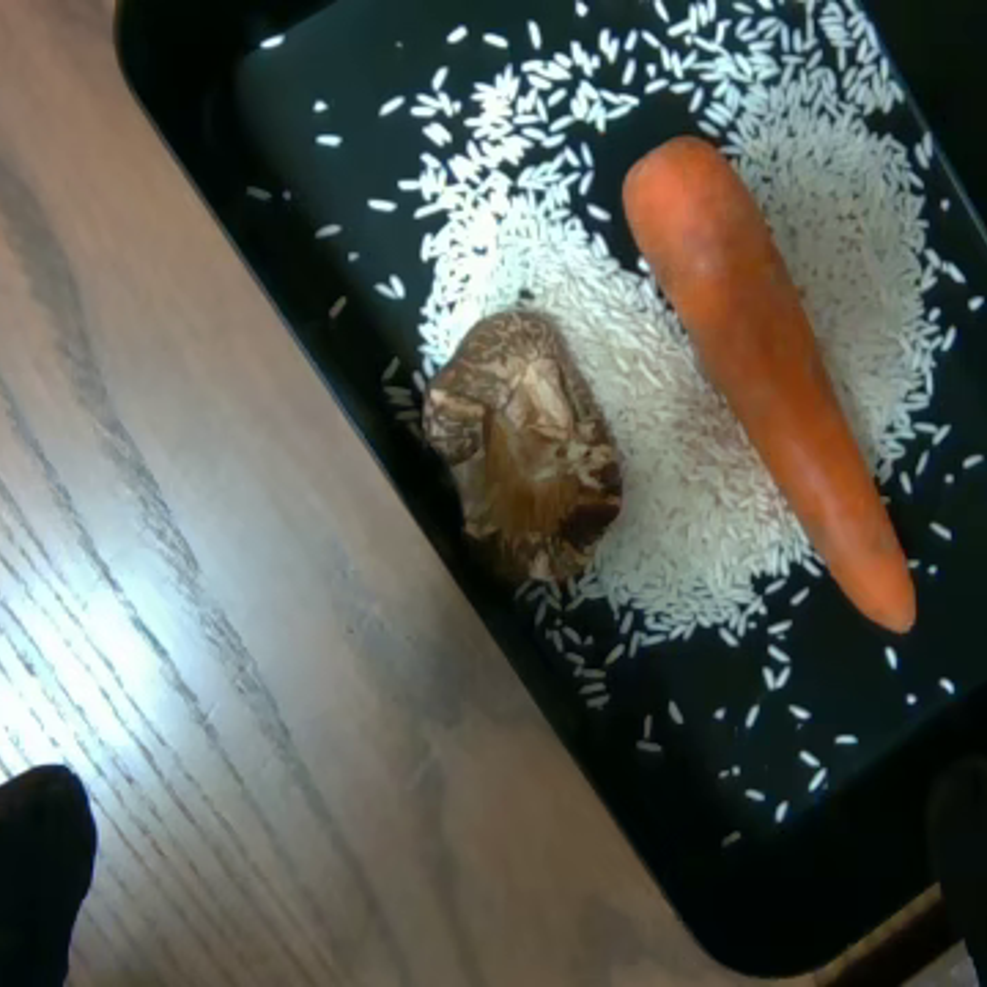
(1) Was the camera aimed too far left to have the smooth tapered orange carrot centred?
Solution: Yes
(2) Between saying the smooth tapered orange carrot is on the photo's right and saying it is on the photo's left, which is accurate, the first or the second?
Solution: The first
